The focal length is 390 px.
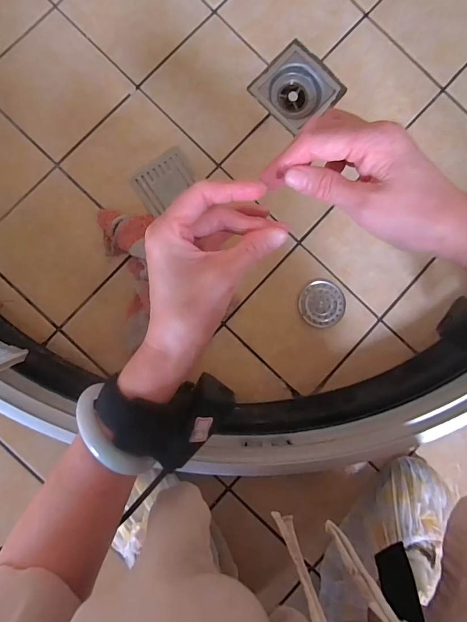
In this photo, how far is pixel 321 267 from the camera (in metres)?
0.52

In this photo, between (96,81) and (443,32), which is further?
(443,32)

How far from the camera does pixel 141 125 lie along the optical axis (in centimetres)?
47.8

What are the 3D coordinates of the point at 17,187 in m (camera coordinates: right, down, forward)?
(-0.274, -0.157, 0.457)

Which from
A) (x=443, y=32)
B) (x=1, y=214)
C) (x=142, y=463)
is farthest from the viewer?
(x=443, y=32)

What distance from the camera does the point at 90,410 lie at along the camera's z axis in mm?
261

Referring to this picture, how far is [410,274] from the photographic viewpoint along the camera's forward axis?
1.758 ft

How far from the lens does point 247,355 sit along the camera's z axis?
1.701 feet

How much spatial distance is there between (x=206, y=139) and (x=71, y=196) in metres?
0.19

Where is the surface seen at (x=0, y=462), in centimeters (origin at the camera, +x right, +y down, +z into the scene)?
(-29.1, 18.6, 48.5)

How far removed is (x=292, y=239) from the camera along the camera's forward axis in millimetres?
515

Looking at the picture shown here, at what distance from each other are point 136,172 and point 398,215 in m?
0.36

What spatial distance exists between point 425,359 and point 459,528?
20.0cm

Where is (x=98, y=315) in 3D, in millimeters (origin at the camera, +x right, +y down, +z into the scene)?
(-174, 4, 485)

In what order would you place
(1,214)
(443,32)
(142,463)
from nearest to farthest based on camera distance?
(142,463) → (1,214) → (443,32)

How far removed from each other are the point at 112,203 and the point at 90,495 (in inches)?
13.48

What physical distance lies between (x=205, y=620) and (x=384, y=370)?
41.3cm

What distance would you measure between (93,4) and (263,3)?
0.745ft

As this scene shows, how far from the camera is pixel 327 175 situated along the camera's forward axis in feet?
0.77

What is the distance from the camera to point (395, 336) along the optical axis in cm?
53.3

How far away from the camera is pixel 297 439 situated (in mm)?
456

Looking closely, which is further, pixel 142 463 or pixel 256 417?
pixel 256 417
